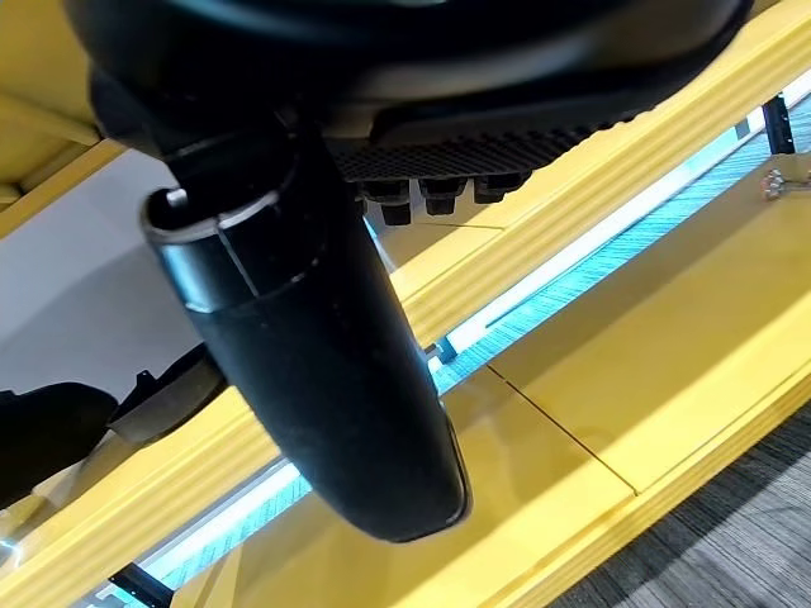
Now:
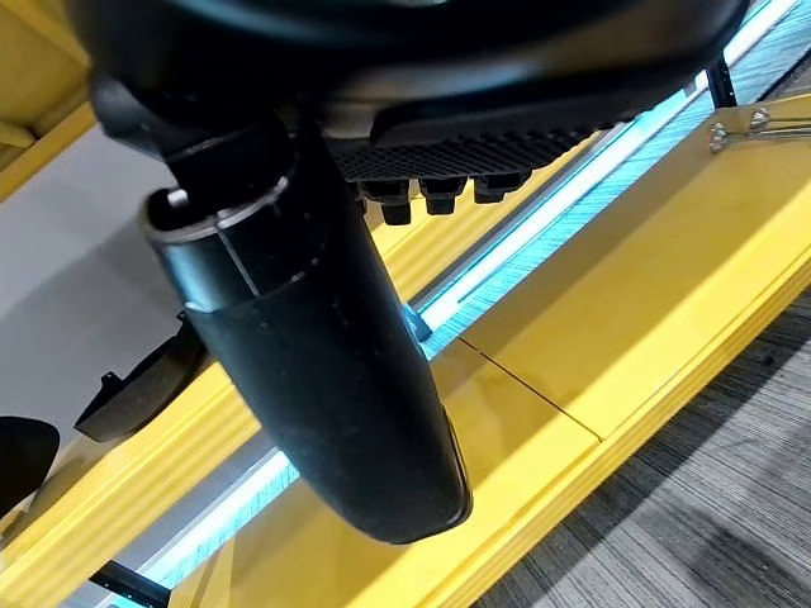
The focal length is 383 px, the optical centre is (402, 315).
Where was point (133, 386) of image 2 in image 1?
[167, 390]
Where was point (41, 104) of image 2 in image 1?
hidden
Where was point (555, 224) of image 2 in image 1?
[593, 257]
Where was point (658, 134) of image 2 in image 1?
[707, 175]
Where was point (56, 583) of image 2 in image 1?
[71, 580]
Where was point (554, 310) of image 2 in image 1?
[589, 348]
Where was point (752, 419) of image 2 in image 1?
[797, 485]
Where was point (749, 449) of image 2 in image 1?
[793, 516]
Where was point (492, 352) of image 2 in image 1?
[520, 384]
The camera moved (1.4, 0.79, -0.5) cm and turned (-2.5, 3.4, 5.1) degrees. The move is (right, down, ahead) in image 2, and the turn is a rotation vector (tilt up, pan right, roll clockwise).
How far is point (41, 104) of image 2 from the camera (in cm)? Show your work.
Same point in image 1: hidden, so can't triangulate
Estimated depth ≈ 53.5 cm
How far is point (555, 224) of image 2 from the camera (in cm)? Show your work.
Same point in image 1: (593, 257)
Lens distortion: small
Without the rotation = (593, 257) rotated by (2.5, -3.4, -5.1) degrees = (560, 226)
Disparity in x = 560 - 555 = 5 px, too small to triangulate
Estimated depth ≈ 123.0 cm
